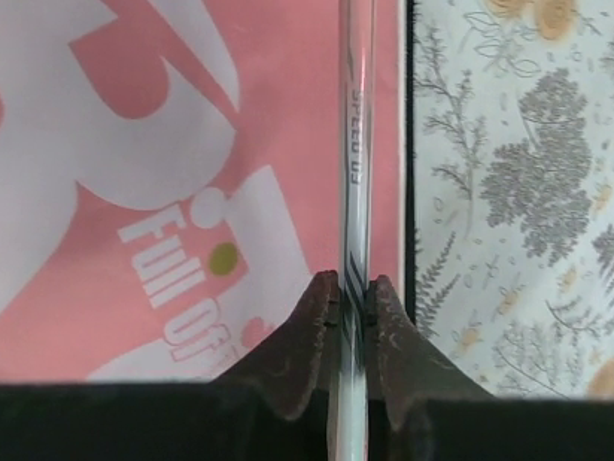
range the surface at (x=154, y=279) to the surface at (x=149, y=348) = 2.5 cm.
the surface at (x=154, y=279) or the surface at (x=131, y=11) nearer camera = The surface at (x=131, y=11).
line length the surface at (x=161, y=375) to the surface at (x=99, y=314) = 3.3 cm.
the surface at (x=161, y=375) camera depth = 19.5 cm.
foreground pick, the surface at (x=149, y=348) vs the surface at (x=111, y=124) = The surface at (x=111, y=124).
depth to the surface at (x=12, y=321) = 16.5 cm.
